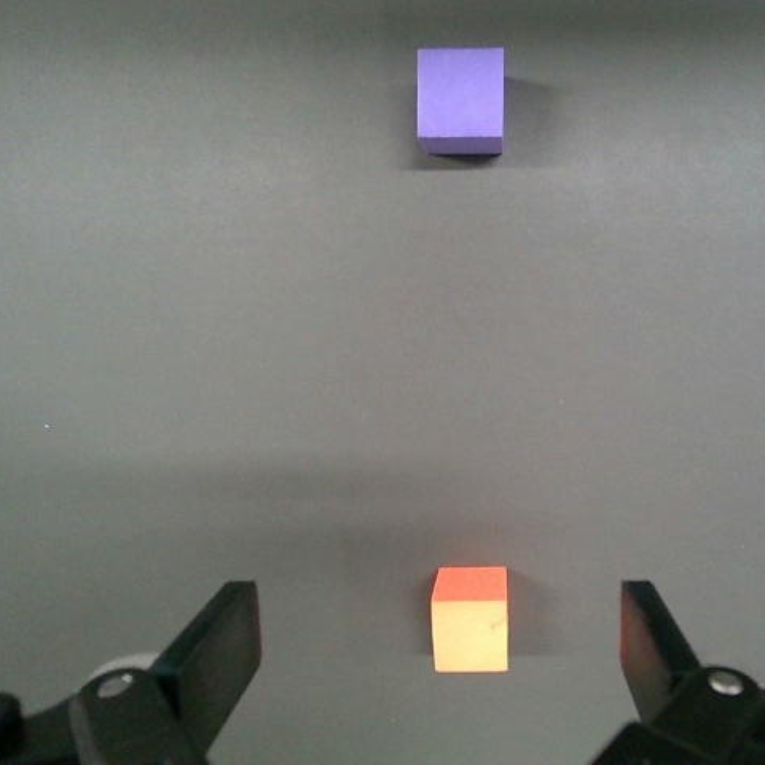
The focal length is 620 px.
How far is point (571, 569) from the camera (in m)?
0.549
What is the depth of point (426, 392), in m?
0.532
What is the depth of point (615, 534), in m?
0.542
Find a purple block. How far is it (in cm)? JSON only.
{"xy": [461, 80], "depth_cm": 44.0}
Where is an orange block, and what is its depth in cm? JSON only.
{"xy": [469, 596], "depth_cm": 51.1}
